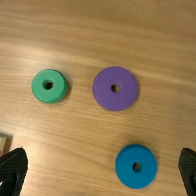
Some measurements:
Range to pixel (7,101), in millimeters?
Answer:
276 millimeters
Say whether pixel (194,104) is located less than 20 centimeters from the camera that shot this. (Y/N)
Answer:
N
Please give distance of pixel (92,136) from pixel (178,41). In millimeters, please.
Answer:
245 millimeters
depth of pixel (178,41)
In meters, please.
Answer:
0.304 meters
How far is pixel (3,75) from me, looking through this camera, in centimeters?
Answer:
28.3 centimeters
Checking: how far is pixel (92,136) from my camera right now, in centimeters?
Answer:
26.9 centimeters
